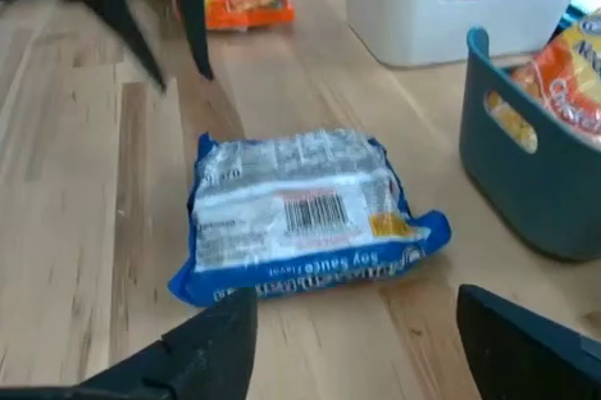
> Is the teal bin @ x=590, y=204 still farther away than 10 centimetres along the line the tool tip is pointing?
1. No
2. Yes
1
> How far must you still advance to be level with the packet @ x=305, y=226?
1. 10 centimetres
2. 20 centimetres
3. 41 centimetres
1
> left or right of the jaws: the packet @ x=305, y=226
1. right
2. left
2
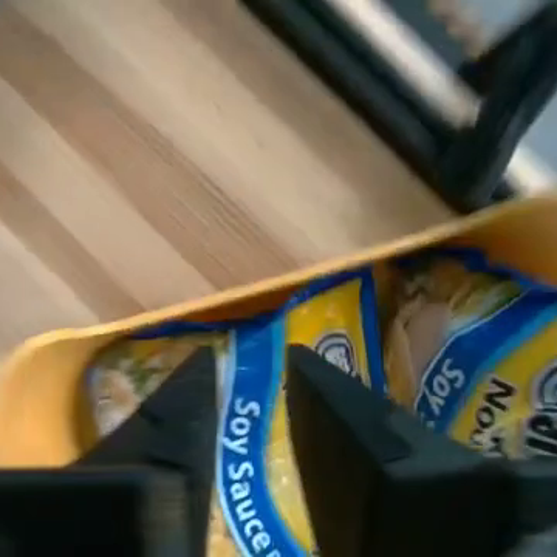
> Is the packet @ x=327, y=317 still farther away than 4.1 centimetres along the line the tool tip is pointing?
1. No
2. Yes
2
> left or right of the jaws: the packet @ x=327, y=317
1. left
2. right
2
